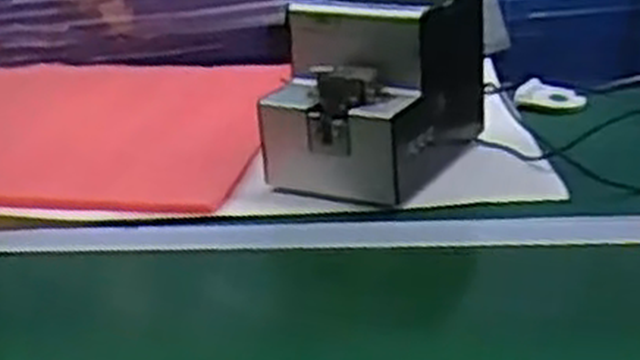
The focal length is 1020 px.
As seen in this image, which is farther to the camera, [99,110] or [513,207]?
[99,110]

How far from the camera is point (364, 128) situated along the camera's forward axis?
80.1cm

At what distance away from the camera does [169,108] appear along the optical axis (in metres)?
1.140

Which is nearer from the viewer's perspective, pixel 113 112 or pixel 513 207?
pixel 513 207

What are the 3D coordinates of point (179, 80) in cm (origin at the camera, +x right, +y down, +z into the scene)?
(-15.7, -11.2, 115.7)

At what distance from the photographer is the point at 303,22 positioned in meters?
0.851

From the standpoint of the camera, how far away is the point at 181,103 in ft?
3.751

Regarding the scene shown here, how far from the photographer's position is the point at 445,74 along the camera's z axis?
848mm

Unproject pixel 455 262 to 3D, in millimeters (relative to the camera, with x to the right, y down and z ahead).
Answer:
(165, 100, 1235)

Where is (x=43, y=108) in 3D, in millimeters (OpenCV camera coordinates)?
(-302, -78, 1134)

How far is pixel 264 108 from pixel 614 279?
0.529 metres

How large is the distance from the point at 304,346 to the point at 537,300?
0.288 meters

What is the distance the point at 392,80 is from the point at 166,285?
1.691 ft

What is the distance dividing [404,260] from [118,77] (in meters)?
0.398

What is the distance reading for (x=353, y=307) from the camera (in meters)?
1.242

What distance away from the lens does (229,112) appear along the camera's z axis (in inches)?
44.36

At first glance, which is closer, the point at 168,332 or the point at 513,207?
the point at 513,207

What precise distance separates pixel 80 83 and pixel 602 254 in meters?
0.624

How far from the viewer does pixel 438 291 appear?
1.233 metres

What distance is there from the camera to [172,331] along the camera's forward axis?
123.7 centimetres

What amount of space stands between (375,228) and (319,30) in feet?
0.579
